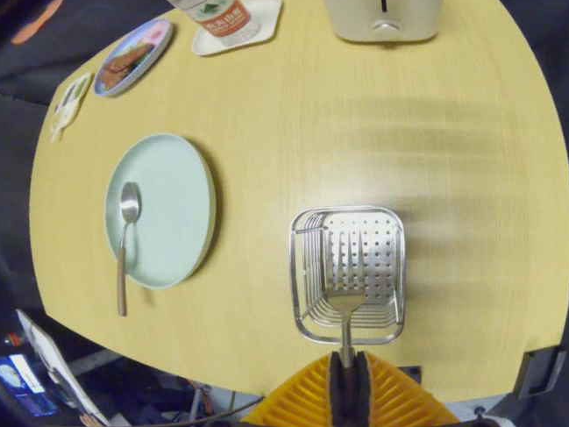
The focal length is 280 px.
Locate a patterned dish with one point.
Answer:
[133,56]

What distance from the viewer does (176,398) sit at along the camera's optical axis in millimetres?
1013

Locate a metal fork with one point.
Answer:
(344, 308)

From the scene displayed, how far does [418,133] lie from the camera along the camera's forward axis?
25.3 centimetres

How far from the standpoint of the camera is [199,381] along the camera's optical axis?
1.122ft

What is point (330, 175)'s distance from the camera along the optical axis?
0.922ft

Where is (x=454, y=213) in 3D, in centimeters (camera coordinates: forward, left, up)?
(23.4, -16.0, 0.2)

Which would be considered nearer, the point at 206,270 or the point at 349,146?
the point at 349,146

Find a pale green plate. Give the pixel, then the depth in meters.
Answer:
(172,209), 0.345 meters

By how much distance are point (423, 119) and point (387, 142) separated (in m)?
0.049

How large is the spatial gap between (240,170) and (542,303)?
378 mm

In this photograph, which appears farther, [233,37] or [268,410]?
[233,37]

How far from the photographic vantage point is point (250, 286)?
1.010ft

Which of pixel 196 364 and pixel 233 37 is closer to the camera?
pixel 233 37

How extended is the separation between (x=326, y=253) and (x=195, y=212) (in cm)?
16.8

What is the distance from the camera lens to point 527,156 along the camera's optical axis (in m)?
0.208

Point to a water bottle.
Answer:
(207, 2)

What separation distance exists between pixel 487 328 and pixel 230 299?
290 mm

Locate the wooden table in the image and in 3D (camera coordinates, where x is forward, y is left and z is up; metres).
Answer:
(470, 174), at (0.231, -0.178, 0.047)

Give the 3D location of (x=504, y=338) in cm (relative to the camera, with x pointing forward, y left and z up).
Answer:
(20.0, -22.2, -15.1)

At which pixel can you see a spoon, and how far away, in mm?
(124, 240), 358 mm

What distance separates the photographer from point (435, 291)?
0.234 metres

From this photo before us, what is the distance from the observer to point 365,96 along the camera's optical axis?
0.275m
